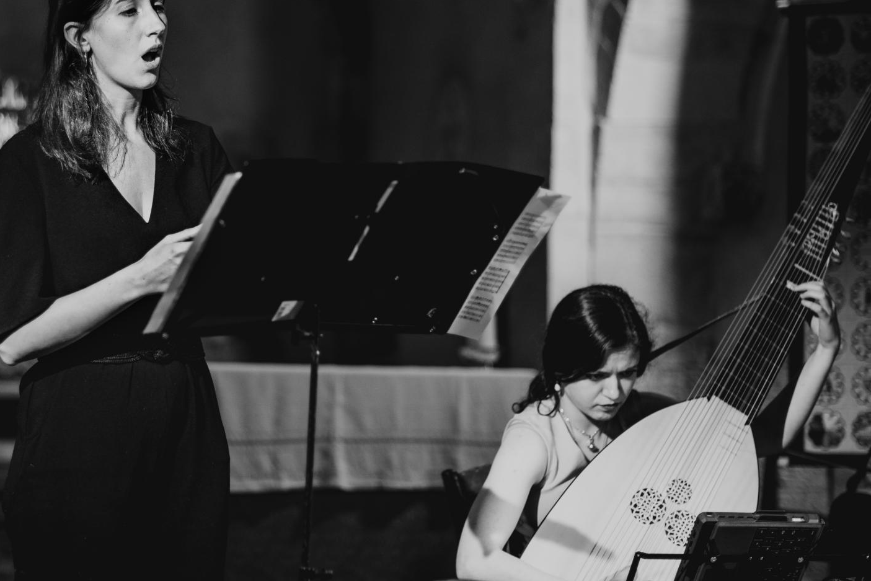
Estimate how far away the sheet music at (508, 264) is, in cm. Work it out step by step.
Opposite edges: (553, 191), (461, 337)
Physical size ≈ 31.4 cm
Size in pixels = √((553 − 461)² + (337 − 191)²) = 173 px
Focal length ≈ 2920 px
Distance = focal length × physical size / size in pixels = 2920 × 31.4 / 173 = 530.0 cm
